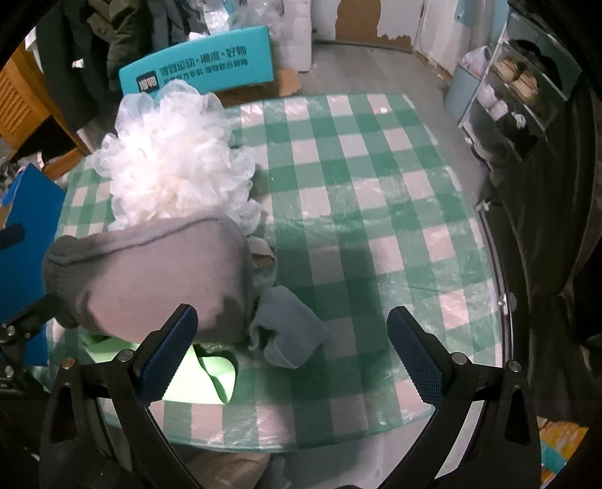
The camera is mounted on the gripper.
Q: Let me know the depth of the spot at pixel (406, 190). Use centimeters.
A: 22.9 cm
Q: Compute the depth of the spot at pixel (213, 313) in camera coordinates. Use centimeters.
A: 15.5 cm
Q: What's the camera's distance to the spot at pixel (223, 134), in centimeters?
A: 16.6 cm
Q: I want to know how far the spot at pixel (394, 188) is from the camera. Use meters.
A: 0.232 m
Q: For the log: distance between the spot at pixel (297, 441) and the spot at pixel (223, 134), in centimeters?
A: 25.7 cm
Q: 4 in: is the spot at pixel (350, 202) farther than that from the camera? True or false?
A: True
